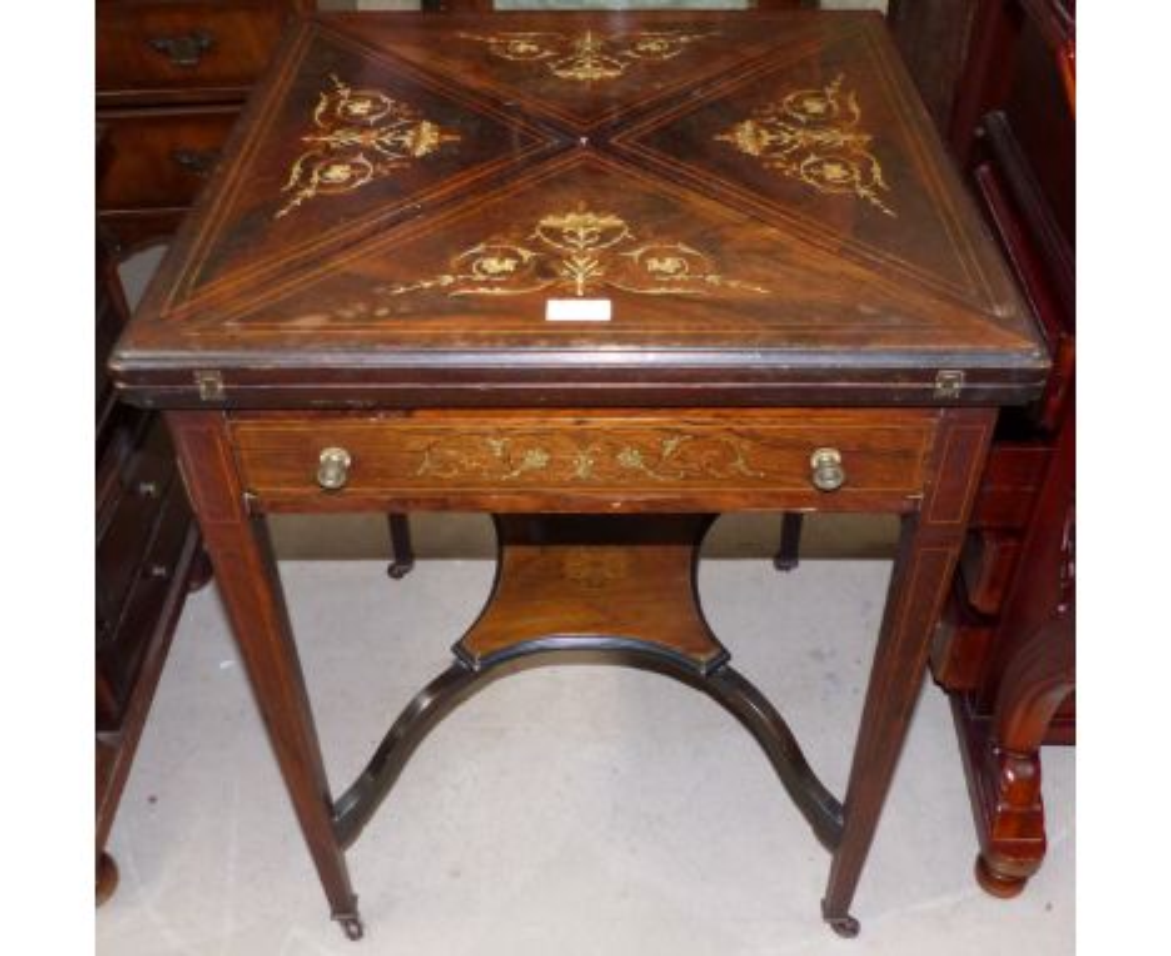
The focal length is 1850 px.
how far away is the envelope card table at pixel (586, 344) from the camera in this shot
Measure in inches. 44.0 inches
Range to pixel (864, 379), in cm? 111.5 centimeters
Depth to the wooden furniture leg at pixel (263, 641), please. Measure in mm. 1283 millimeters
